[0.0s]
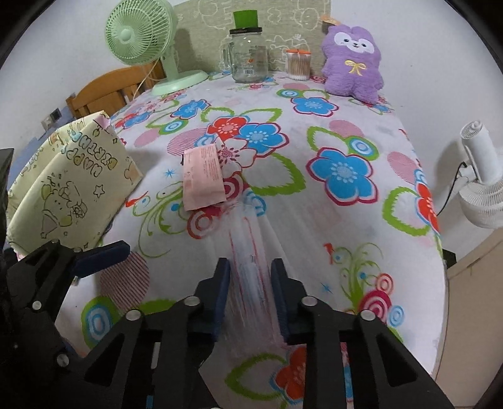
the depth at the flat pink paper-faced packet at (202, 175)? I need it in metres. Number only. 0.181
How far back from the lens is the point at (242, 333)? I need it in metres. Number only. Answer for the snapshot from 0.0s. 0.109
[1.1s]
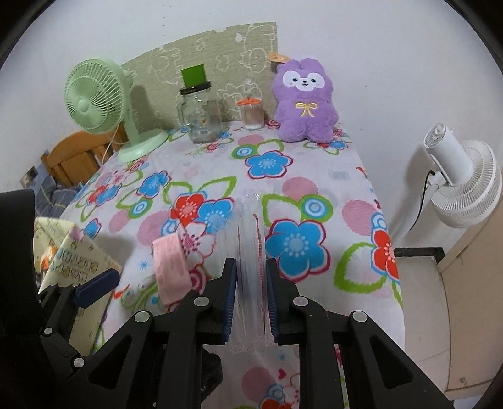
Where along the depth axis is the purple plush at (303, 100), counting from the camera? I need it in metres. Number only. 0.325
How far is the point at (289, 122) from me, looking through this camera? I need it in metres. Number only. 0.350
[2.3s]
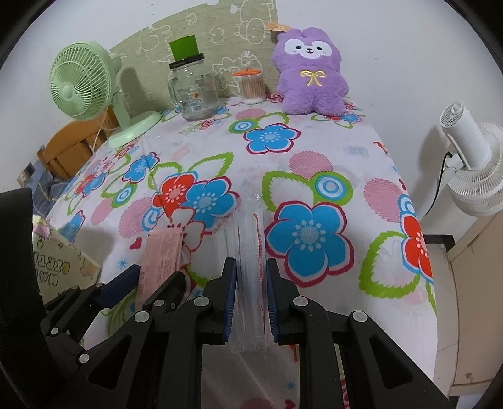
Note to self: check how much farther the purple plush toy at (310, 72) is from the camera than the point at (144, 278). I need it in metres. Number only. 0.104
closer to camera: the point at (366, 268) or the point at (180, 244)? point at (366, 268)
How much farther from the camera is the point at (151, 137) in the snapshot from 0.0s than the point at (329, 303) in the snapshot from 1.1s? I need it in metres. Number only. 0.098
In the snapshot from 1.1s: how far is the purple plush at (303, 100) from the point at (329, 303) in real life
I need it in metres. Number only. 0.353
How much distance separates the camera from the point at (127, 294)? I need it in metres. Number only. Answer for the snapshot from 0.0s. 0.126
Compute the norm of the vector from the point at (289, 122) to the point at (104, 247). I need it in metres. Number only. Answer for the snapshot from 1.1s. 0.407
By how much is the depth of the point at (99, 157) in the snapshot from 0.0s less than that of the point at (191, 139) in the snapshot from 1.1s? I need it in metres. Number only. 0.287
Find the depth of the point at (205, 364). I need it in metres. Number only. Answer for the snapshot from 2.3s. 0.106
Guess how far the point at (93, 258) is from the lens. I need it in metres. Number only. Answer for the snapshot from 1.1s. 0.163
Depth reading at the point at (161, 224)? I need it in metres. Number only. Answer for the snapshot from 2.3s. 0.195
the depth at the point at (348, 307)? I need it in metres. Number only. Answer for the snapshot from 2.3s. 0.117
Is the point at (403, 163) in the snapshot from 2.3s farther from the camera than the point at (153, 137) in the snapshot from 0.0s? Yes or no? Yes.
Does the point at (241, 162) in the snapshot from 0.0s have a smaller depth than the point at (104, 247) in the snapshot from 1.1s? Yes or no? Yes.
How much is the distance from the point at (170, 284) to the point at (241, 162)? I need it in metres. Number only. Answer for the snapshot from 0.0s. 0.138
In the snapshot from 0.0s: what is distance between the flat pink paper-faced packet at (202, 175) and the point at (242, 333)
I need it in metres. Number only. 0.141
